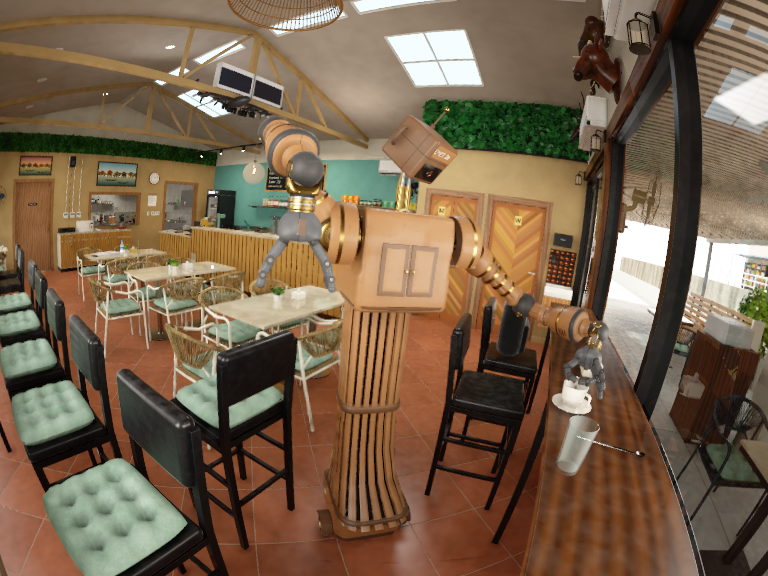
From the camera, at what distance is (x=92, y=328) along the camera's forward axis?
324.4 cm

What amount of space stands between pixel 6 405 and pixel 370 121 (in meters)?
6.848

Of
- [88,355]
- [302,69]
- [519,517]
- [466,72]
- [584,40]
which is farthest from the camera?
[302,69]

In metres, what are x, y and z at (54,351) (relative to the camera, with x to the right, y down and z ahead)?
(-1.886, 0.363, 1.344)

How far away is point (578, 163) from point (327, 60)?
3943mm

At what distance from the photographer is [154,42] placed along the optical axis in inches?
126.02

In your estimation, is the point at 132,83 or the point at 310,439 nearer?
the point at 310,439

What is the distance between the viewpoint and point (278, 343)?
1249 millimetres

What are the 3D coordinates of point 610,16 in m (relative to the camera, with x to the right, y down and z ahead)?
(1.079, -1.293, 1.054)

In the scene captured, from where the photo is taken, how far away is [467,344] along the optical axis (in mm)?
1816

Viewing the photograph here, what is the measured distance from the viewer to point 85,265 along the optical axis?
19.618ft

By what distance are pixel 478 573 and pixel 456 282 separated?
4.367 metres

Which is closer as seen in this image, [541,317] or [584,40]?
[541,317]

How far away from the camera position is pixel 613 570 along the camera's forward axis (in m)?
0.357

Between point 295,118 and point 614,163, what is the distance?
179.08 inches

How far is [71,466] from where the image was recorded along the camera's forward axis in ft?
4.297

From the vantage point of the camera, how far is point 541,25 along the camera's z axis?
2788 mm

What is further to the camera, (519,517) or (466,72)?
(466,72)

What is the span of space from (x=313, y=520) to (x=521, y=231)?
14.692 ft

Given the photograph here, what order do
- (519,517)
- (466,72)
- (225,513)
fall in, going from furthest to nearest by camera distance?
(466,72), (519,517), (225,513)

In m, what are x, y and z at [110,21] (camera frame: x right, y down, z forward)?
(-2.808, -2.736, 2.031)

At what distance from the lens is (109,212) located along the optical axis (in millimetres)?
9777

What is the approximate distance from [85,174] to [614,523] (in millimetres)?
9739
